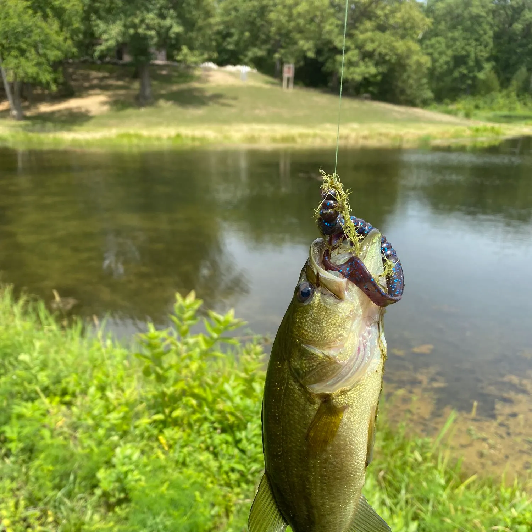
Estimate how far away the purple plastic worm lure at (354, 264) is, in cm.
34.3
